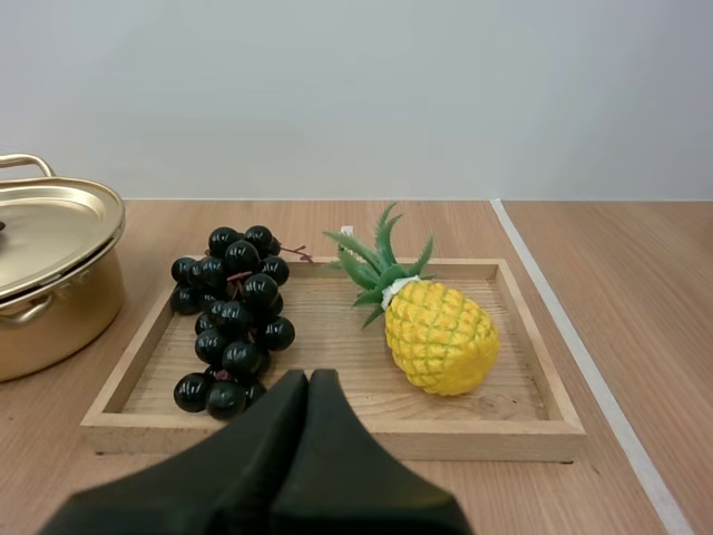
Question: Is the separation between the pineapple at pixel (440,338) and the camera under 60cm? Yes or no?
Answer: Yes

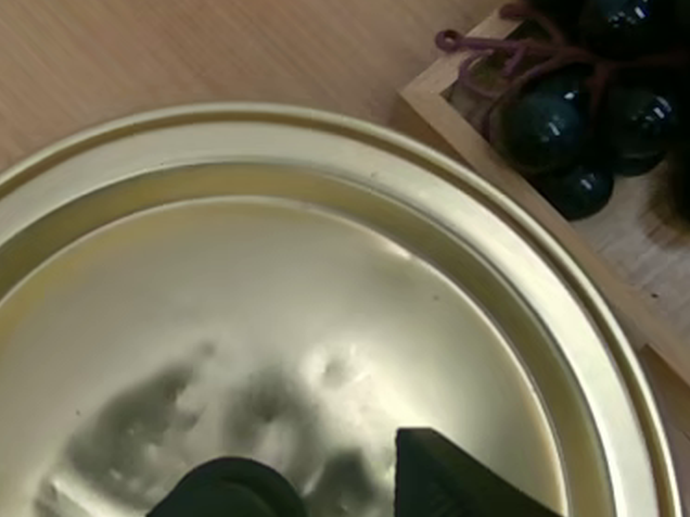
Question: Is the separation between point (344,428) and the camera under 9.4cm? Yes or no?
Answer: No

